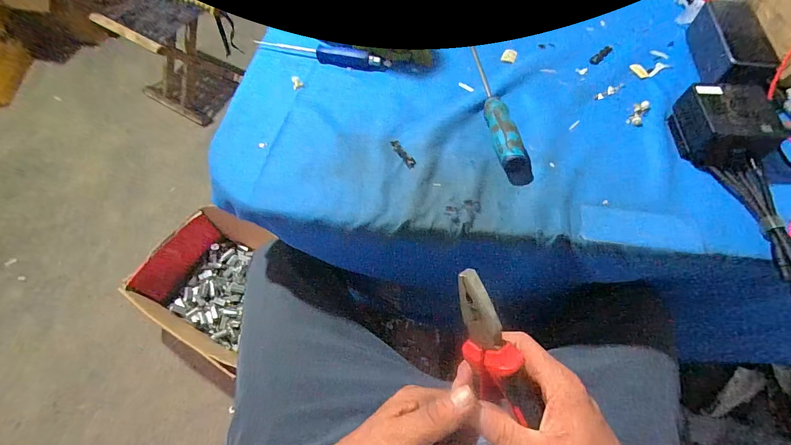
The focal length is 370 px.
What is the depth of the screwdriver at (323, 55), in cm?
51.5
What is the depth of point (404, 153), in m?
0.422
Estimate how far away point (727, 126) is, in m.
0.373
